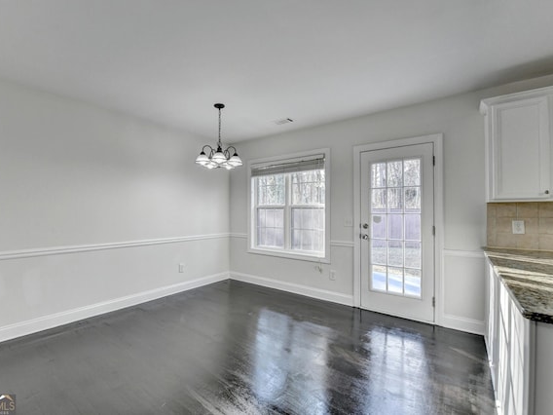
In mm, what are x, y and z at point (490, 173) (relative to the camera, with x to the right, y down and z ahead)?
(2019, -318, 2709)

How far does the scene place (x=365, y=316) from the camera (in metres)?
3.48

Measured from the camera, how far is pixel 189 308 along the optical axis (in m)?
3.64

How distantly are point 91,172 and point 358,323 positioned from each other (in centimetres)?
369

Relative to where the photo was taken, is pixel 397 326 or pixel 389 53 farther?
pixel 397 326

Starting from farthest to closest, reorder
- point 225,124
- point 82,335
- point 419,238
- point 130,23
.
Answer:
point 225,124, point 419,238, point 82,335, point 130,23

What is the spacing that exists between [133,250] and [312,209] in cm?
267

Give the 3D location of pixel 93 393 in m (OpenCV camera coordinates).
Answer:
(-1.32, 1.34, 1.94)

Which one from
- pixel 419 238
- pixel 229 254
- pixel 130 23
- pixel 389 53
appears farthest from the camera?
pixel 229 254

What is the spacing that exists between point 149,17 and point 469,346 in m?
3.88

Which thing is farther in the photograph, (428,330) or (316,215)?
(316,215)

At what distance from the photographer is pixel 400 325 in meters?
3.22

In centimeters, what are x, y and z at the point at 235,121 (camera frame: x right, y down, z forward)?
(-60, -124, 397)

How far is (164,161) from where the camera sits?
13.6ft

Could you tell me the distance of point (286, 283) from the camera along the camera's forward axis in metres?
4.47

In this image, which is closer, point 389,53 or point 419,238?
point 389,53

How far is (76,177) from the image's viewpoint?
320 centimetres

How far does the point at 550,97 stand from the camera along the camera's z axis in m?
2.43

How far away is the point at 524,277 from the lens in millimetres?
1673

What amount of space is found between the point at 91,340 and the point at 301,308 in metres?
2.41

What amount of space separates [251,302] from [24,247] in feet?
8.85

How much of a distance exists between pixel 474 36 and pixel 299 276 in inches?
135

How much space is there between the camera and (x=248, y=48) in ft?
7.26
